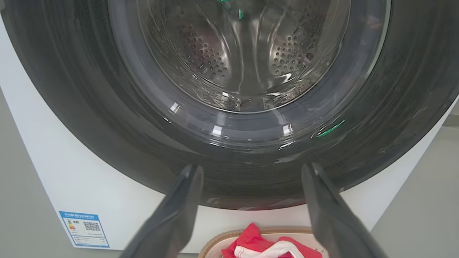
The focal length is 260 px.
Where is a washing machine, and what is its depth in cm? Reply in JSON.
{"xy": [112, 46], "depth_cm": 27.9}
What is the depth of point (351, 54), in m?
0.301
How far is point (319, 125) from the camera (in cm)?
34.3
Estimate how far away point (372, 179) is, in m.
0.407
